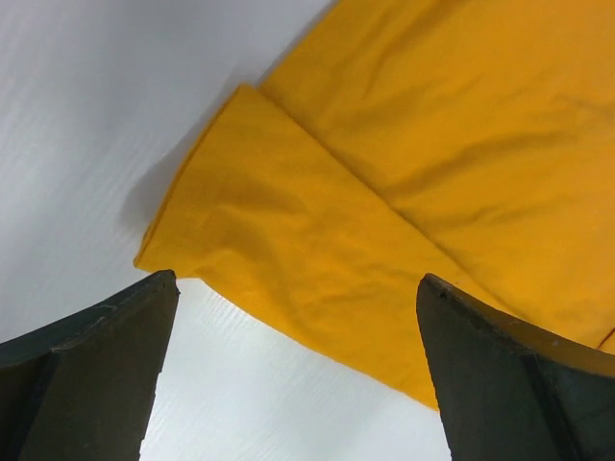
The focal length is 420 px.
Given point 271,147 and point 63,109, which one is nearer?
point 63,109

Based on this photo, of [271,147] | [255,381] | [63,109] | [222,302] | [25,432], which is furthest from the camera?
[255,381]

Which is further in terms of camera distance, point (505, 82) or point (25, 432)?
point (505, 82)

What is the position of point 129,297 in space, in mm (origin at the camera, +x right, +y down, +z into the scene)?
(-50, 19, 114)

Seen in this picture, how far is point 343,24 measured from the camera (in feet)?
0.688

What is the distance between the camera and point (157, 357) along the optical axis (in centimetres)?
13.0

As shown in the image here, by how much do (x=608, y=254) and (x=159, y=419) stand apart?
369mm

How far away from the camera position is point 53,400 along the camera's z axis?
0.074 meters

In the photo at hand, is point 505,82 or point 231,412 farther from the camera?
point 231,412

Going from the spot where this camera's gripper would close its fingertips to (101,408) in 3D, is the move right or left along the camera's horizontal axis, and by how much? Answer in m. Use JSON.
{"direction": "left", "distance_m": 0.042}

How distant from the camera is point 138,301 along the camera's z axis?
0.113 metres

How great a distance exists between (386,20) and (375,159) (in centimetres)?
7.4

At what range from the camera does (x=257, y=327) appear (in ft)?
0.873

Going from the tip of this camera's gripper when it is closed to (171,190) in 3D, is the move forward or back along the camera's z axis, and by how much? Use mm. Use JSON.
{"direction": "forward", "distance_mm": 66}

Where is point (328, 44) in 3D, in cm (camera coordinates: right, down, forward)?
(1.0, -9.5, 21.1)

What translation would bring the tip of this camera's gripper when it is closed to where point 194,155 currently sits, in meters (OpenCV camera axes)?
(-0.053, -0.058, 0.062)

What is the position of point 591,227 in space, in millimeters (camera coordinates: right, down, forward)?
(220, -3, 327)

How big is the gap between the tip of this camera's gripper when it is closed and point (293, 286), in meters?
0.114

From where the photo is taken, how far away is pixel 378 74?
225 mm

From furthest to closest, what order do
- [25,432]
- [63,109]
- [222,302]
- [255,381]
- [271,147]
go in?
[255,381] → [222,302] → [271,147] → [63,109] → [25,432]

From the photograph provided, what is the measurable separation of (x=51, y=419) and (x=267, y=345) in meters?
0.207

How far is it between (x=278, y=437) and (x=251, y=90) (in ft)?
0.822

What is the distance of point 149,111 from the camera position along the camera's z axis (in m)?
0.197

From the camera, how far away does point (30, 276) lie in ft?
0.685

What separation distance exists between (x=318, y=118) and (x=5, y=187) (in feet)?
0.519

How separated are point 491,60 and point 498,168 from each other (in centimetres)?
6.9

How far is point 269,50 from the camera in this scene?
20.4 cm
